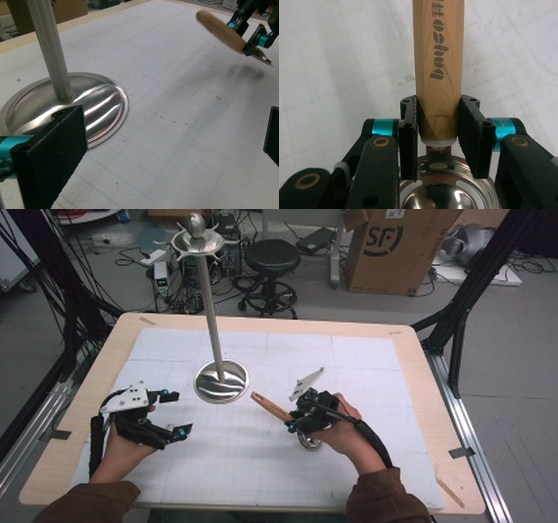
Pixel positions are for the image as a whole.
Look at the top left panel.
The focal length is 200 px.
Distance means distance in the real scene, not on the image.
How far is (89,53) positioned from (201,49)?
215 millimetres

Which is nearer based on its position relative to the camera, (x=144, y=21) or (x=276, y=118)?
(x=276, y=118)

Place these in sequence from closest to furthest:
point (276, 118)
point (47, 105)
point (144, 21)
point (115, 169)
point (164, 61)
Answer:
point (276, 118) → point (115, 169) → point (47, 105) → point (164, 61) → point (144, 21)

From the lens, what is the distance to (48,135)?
0.068 metres

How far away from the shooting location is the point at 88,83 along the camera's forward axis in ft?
0.920

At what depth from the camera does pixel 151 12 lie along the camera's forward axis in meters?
0.545

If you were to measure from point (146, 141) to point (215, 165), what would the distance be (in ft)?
0.246

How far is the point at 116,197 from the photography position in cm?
17.5

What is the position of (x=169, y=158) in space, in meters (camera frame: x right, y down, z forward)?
(0.031, 0.056, 0.203)

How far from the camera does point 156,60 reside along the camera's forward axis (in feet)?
1.151

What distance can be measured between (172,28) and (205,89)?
23.2cm

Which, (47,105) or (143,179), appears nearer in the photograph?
(143,179)

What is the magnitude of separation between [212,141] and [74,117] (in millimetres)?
176

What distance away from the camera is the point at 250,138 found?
0.223 meters

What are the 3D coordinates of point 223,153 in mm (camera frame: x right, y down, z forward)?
(90, 53, 208)

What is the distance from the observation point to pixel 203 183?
0.183 meters

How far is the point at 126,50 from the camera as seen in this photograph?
0.375m
